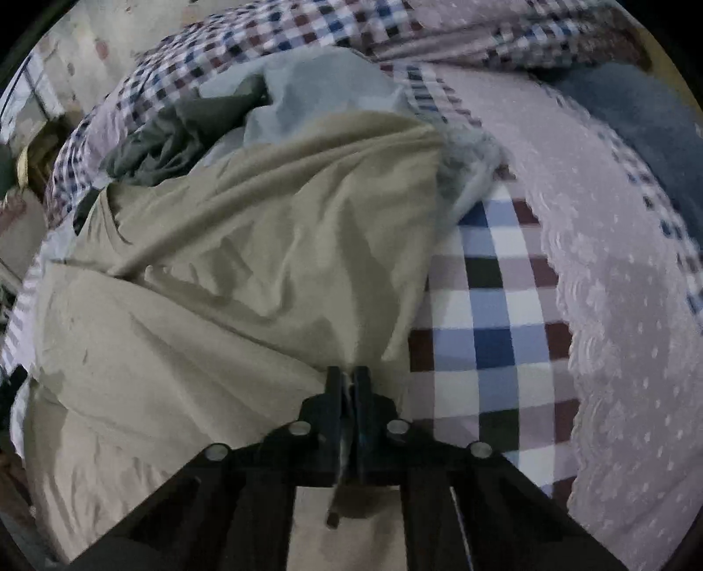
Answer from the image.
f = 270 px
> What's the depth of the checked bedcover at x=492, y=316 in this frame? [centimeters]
14.1 centimeters
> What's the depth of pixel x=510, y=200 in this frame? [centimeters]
17.1 centimeters
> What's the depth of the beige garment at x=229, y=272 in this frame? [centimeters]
15.3 centimeters
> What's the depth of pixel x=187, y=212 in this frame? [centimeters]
16.9 centimeters
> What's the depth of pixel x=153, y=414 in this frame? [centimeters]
12.9 centimeters
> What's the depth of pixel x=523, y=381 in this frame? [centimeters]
12.2 centimeters
